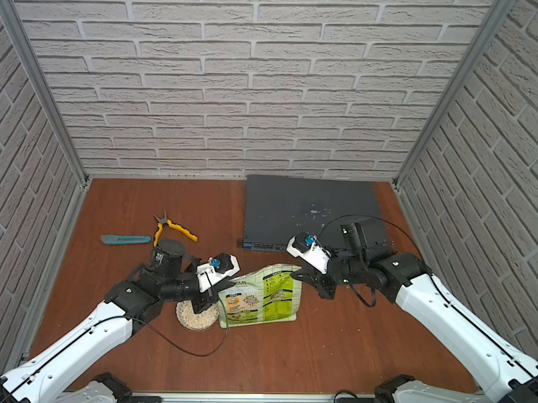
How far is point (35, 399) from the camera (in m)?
0.415
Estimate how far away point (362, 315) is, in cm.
92.2
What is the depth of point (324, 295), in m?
0.693
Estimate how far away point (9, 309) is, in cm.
86.5
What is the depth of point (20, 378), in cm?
42.9
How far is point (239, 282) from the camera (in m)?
0.751
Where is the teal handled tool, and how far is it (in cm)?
(107, 239), 104.7 cm
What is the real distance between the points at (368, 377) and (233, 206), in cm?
63.0
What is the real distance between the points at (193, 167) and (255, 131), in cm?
26.8
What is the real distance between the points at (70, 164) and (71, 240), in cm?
29.0
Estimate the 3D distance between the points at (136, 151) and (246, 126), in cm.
39.6
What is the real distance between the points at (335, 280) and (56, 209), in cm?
90.4
